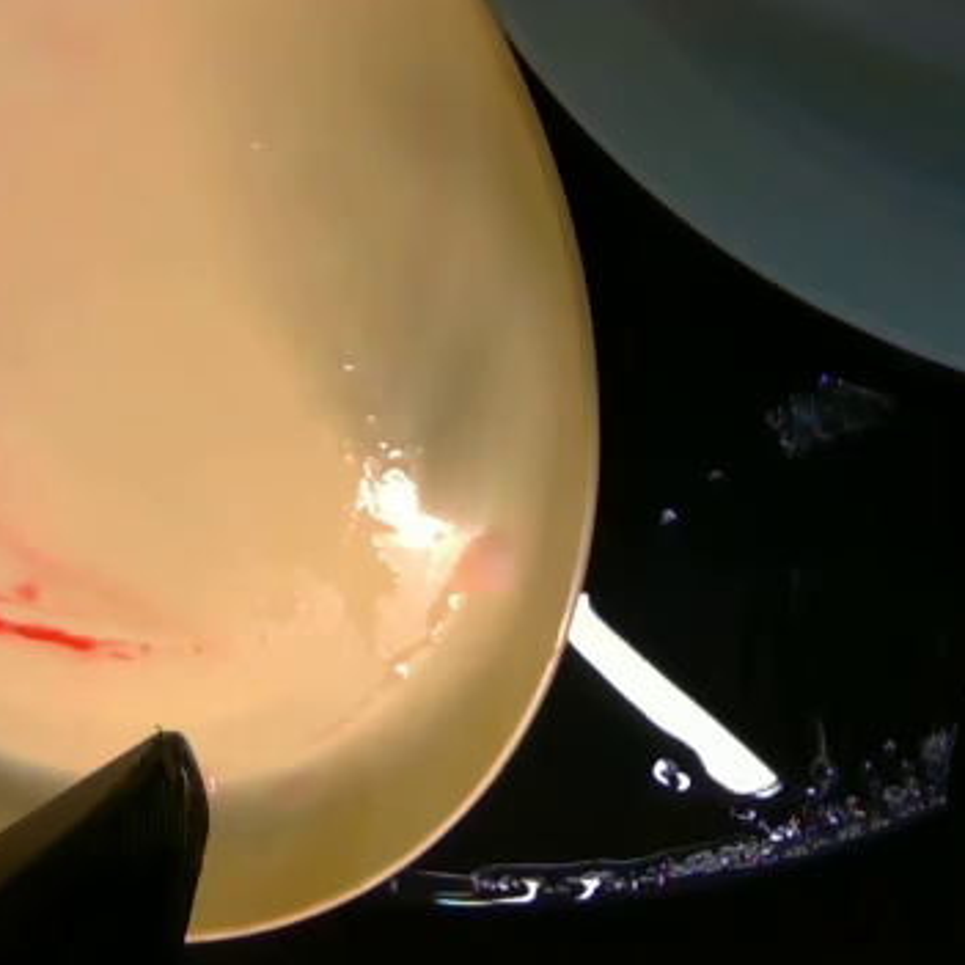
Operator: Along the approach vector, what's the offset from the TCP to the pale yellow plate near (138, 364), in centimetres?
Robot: 5.3 centimetres
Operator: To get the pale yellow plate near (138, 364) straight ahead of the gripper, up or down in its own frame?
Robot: Up
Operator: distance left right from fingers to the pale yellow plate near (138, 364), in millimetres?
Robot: Left 61 millimetres
